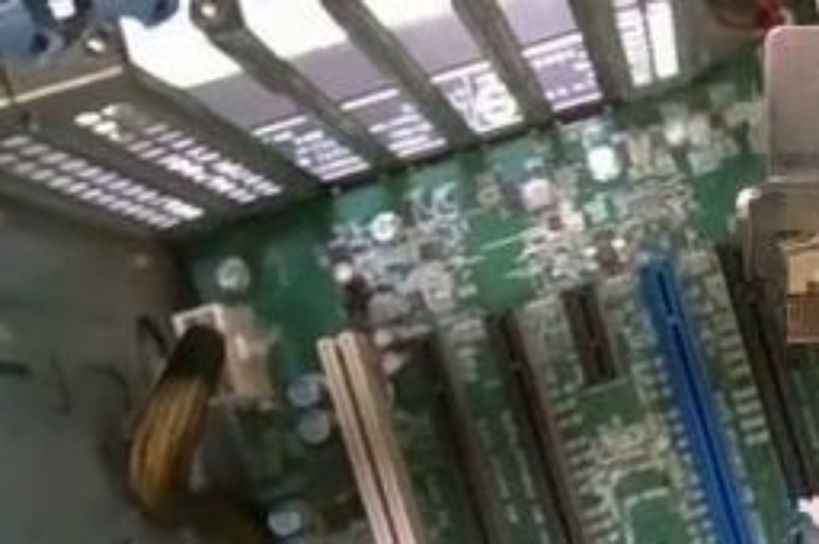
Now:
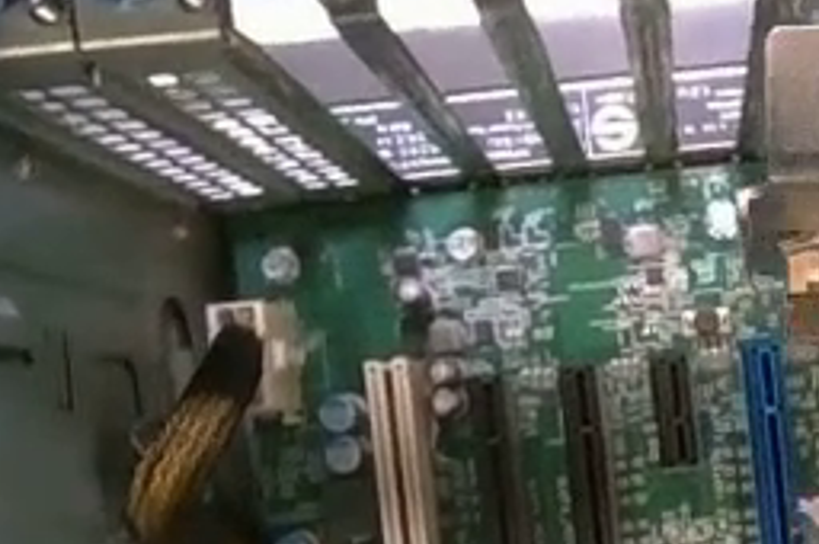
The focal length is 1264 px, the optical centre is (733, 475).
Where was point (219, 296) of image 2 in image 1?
[183, 307]
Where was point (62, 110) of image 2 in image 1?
[14, 160]
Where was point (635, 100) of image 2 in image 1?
[500, 73]
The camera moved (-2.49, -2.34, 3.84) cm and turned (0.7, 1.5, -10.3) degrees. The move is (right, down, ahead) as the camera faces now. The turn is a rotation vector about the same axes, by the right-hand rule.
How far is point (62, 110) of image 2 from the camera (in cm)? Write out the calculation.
In image 1: (14, 160)
Lens distortion: too large to triangulate
Depth: about 19.6 cm
